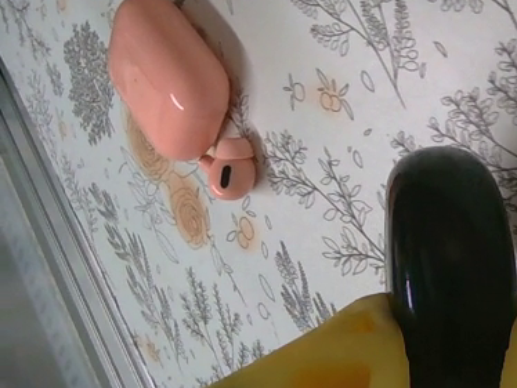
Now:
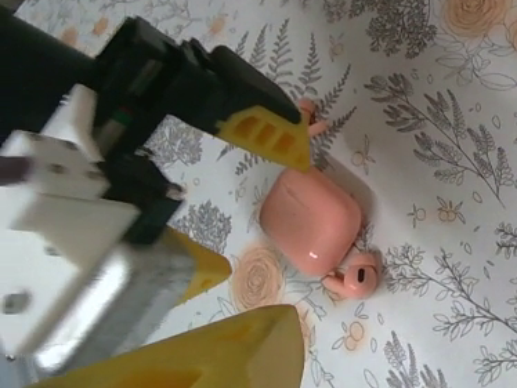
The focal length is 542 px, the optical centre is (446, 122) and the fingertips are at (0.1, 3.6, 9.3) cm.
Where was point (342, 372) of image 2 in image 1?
[239, 268]
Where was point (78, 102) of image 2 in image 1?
out of view
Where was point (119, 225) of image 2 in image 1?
out of view
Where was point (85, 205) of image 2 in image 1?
out of view
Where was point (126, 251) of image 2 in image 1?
out of view
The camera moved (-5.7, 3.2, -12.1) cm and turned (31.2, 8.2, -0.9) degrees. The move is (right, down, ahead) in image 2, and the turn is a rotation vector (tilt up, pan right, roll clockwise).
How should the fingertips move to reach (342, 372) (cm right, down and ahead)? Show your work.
Match in image 1: (239, 268)
Lens distortion: small
Corrected for the turn = (239, 268) rotated by (-31.2, -8.2, 0.9) degrees = (23, 721)
Disparity in y = 721 - 372 = 349 px
Pixels from centre = 721 - 122 = 599 px
Depth = (focal length × move down - pixels from centre × move ahead) / disparity = (542 × 3.2 - 599 × (-12.1)) / 349 = (1734.4 - (-7247.9)) / 349 = 8982.3 / 349 = 25.7 cm
Right of the camera ≈ -5.0 cm
Down from the camera ≈ 12.0 cm
Offset = (right, down, depth) - fingertips = (-5.0, 12.0, 25.7) - (0.1, 3.6, 9.3) = (-5.1, 8.4, 16.4) cm
Would closing now pinch that exact spot? no
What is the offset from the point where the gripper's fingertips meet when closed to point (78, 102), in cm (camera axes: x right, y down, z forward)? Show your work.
Match in image 1: out of view, so can't triangulate
Estimated depth ≈ 17.1 cm
Right of the camera ≈ -11.8 cm
Down from the camera ≈ -0.6 cm
Offset = (right, down, depth) - fingertips = (-11.8, -0.6, 17.1) - (0.1, 3.6, 9.3) = (-11.9, -4.2, 7.8) cm
Would closing now pinch that exact spot? no
